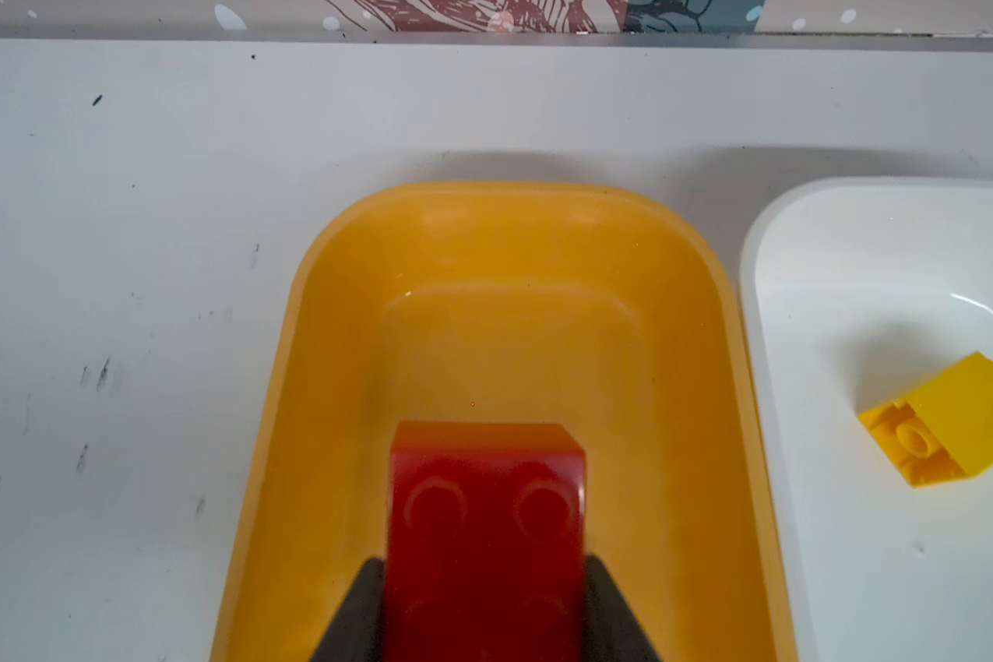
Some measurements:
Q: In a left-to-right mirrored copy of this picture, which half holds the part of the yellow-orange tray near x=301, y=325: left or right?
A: Right.
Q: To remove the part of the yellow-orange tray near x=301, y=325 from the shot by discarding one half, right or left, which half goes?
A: Left.
